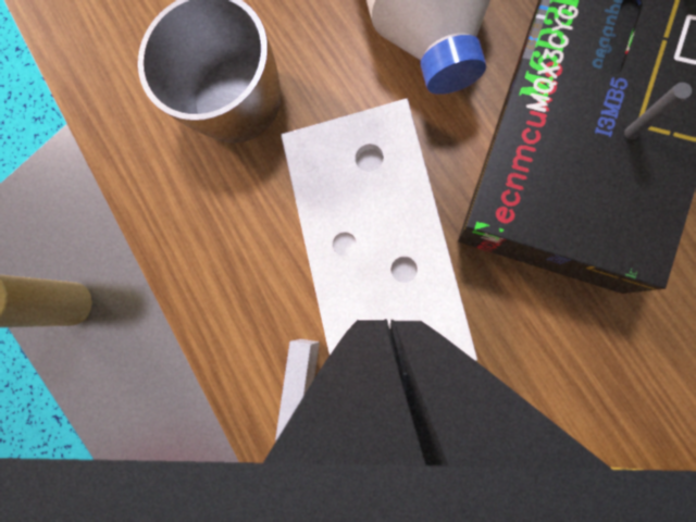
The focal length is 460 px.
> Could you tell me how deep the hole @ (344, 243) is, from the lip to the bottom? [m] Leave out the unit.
0.004
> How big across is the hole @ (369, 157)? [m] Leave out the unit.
0.016
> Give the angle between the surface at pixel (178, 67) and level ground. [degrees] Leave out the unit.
81
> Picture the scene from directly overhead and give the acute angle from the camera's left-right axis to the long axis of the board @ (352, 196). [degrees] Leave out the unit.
77
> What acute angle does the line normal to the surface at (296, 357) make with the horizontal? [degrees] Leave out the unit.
90
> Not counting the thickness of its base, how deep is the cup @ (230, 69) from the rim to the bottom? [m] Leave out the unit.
0.046
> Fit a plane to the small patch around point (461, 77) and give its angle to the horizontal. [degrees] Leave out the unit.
90
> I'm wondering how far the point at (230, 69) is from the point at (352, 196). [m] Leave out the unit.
0.116
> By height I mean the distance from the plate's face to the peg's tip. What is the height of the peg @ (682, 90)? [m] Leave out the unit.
0.039
